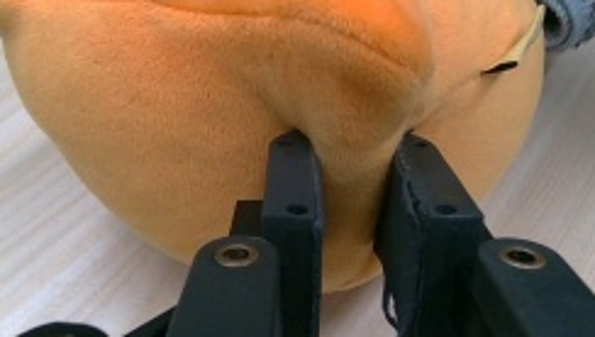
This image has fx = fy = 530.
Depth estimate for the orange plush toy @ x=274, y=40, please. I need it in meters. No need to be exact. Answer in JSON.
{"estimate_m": 0.09}

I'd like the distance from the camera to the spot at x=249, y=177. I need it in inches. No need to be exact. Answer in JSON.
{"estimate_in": 4}

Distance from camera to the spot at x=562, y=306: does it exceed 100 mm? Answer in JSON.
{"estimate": false}

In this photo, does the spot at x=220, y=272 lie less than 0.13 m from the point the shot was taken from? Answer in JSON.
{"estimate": true}

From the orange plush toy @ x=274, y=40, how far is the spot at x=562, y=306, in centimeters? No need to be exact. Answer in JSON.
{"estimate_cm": 6}

